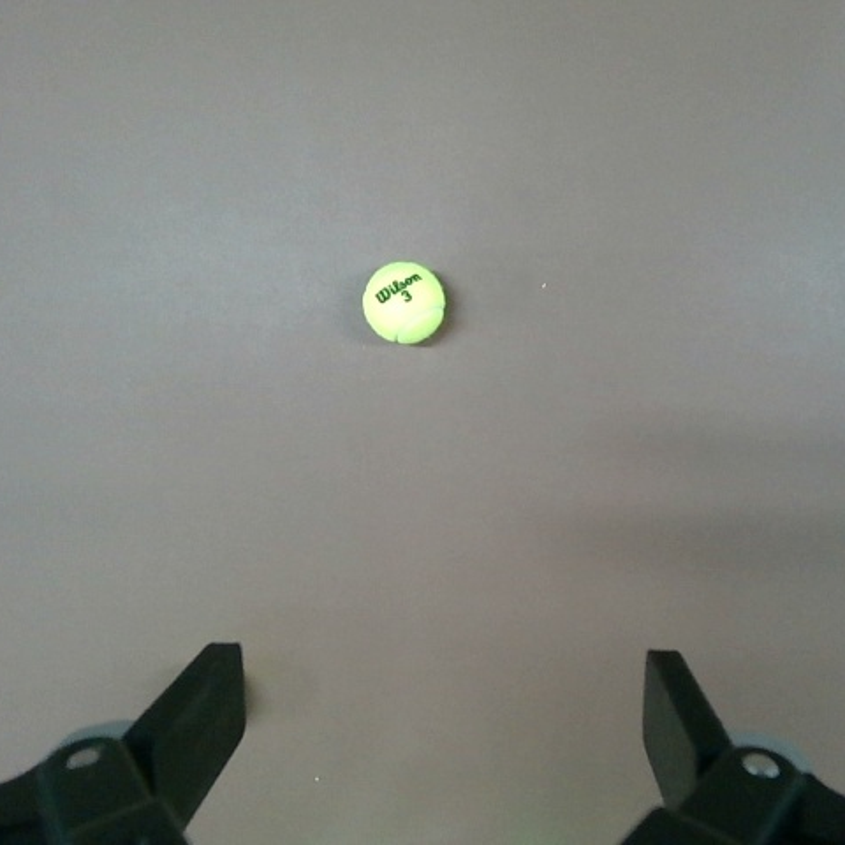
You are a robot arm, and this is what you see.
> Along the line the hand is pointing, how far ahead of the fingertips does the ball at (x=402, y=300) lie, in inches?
16 inches
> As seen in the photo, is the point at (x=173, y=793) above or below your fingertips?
Below
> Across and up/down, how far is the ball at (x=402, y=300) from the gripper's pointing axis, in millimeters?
Left: 60 millimeters, up: 133 millimeters
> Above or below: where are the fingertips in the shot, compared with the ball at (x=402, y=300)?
Below
